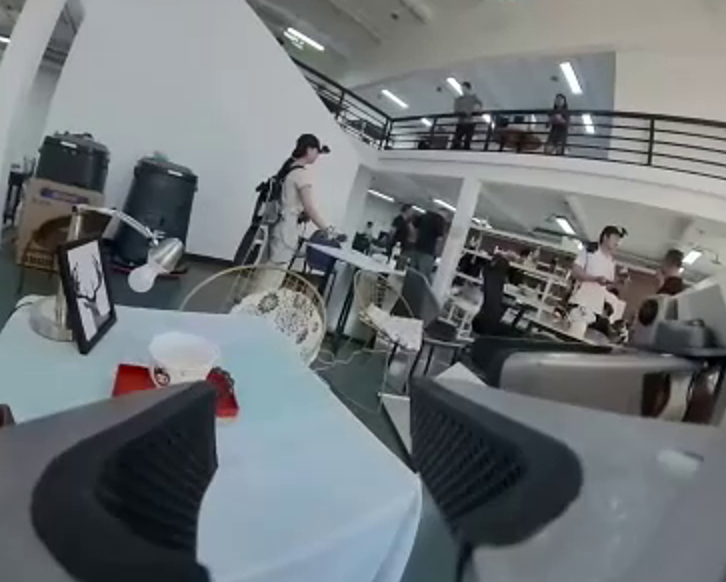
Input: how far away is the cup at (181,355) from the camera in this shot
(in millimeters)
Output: 443
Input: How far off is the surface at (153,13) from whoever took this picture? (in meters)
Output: 1.736
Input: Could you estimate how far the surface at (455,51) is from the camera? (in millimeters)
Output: 4006
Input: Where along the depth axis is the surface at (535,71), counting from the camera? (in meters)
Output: 3.836
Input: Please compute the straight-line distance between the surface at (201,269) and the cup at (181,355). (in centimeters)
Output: 289.1
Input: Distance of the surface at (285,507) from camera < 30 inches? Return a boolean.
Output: True
